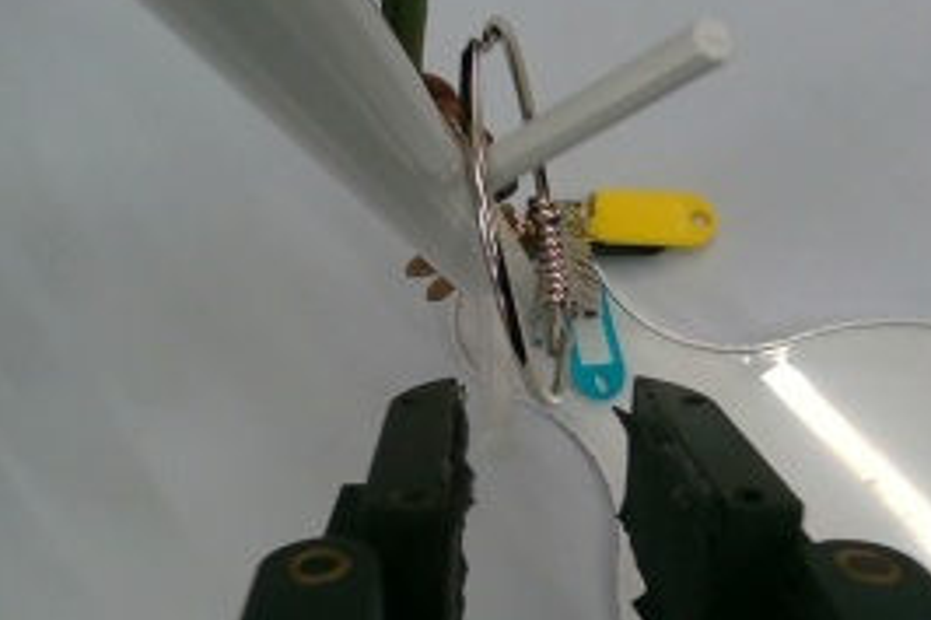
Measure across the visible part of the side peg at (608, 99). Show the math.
Actual size ≈ 4.4 cm
Endpoints: (491, 165), (726, 34)
Size in pixels = √((726 - 491)² + (165 - 34)²) = 269 px
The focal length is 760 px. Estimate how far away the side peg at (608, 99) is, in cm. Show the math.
Distance from the camera = focal length × actual size / size in pixels = 760 × 4.4 / 269 = 12.4 cm
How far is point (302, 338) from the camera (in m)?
0.299
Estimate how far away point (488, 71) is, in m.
0.289
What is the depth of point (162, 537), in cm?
30.9
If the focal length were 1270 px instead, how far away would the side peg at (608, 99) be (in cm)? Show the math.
Distance from the camera = focal length × actual size / size in pixels = 1270 × 4.4 / 269 = 20.8 cm
